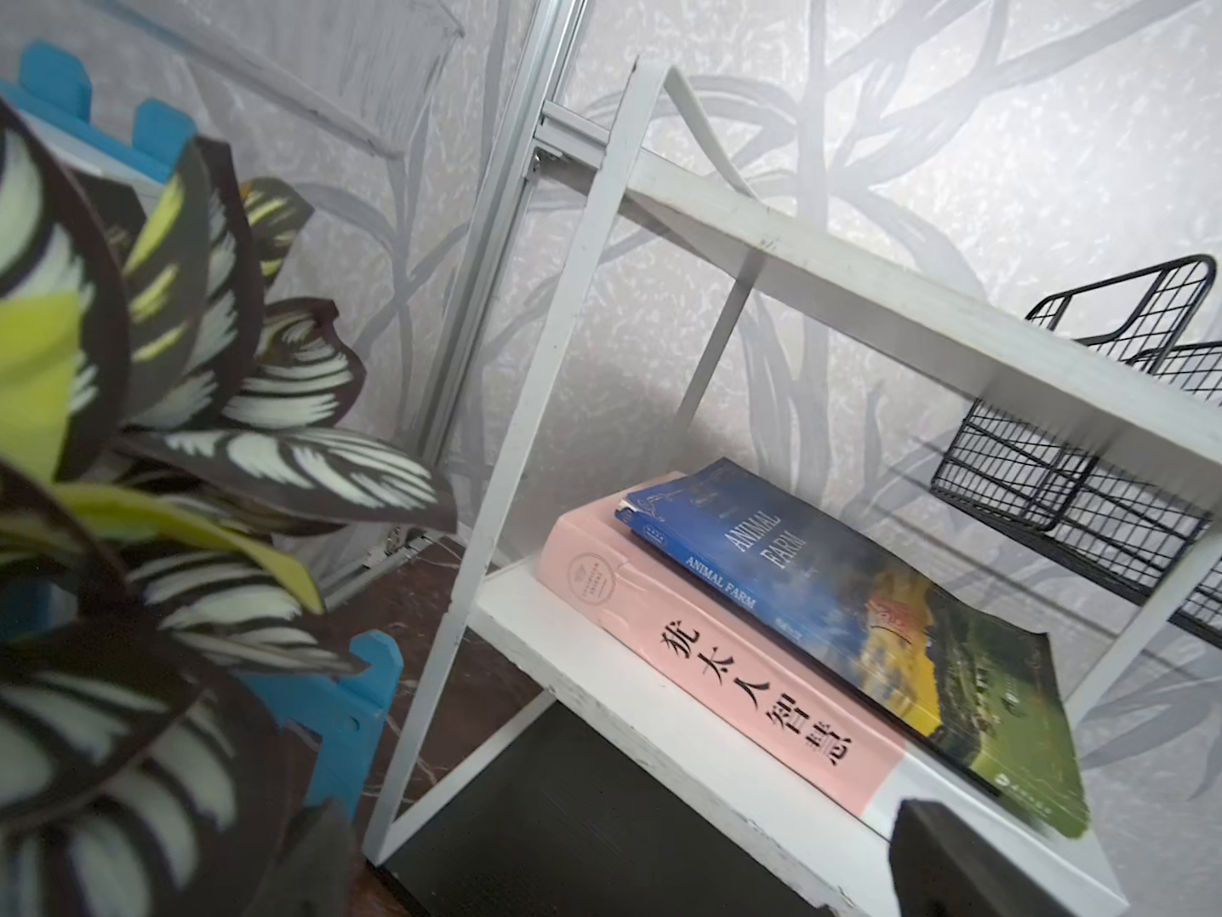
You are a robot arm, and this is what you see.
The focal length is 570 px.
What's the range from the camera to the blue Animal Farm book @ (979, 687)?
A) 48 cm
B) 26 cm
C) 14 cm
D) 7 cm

B) 26 cm

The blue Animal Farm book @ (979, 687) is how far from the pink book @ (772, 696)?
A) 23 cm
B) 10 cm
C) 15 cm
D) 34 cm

B) 10 cm

